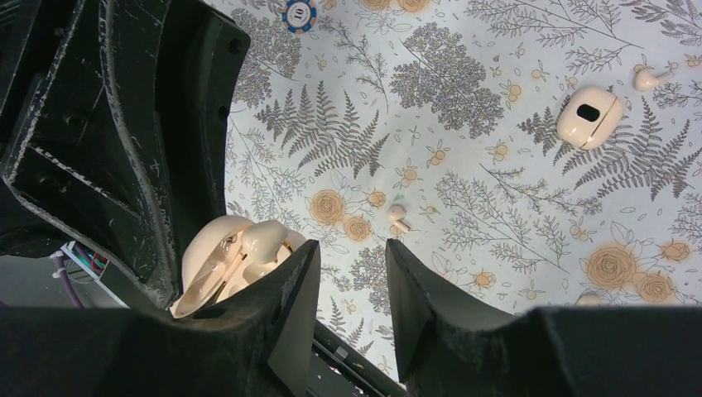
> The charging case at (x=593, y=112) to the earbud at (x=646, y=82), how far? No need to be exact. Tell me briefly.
Approximately 6 cm.
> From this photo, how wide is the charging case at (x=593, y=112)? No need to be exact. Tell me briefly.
Somewhere near 4 cm.
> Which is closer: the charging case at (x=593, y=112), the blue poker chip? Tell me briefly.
It's the charging case.
